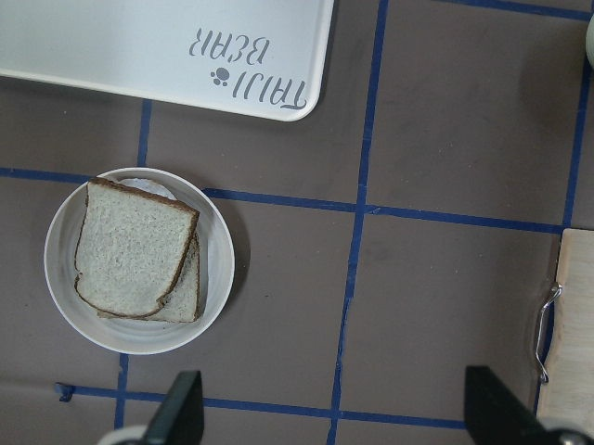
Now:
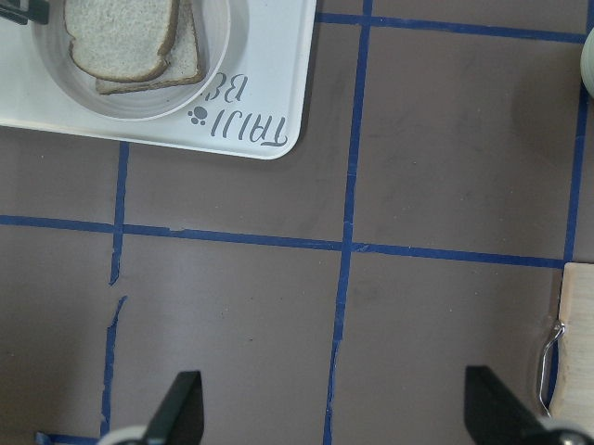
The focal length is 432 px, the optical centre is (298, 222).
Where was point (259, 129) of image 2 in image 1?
[279, 92]
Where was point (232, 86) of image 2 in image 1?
[254, 49]
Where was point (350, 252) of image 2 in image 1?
[363, 214]
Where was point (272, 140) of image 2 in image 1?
[291, 103]
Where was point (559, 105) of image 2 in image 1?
[563, 79]
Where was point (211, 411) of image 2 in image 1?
[226, 363]
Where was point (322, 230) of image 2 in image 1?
[337, 192]
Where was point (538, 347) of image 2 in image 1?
[536, 307]
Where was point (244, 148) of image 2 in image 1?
[264, 110]
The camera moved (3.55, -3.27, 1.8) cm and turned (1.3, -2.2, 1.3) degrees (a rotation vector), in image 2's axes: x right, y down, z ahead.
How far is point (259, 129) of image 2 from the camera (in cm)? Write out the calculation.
Same point in image 1: (279, 92)
Lens distortion: small
Corrected for the turn = (279, 92) rotated by (-1.3, 2.2, -1.3) degrees = (293, 103)
Parallax in x = 293 − 259 = 34 px
Pixels from centre = 293 − 298 = -5 px
Depth = (focal length × move right − pixels from centre × move ahead) / parallax = (432 × 3.55 − (-5) × 1.8) / 34 = (1533.6 − (-9)) / 34 = 1542.6 / 34 = 45.4 cm
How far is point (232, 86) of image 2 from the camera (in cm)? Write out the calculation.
Same point in image 1: (254, 49)
Lens distortion: small
Corrected for the turn = (254, 49) rotated by (-1.3, 2.2, -1.3) degrees = (267, 62)
Parallax in x = 267 − 232 = 35 px
Pixels from centre = 267 − 298 = -31 px
Depth = (focal length × move right − pixels from centre × move ahead) / parallax = (432 × 3.55 − (-31) × 1.8) / 35 = (1533.6 − (-55.8)) / 35 = 1589.4 / 35 = 45.4 cm
